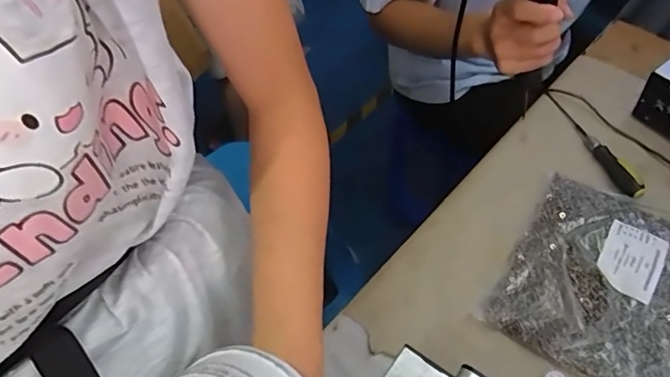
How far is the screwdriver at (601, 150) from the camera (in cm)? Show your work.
Opposite edges: (546, 94), (640, 195)
Actual span across the line of sight ≈ 17.5 cm
Span in pixels = √((640 - 546)² + (195 - 94)²) = 138 px
Focal length ≈ 490 px
Depth = focal length × actual span / span in pixels = 490 × 17.5 / 138 = 62.1 cm
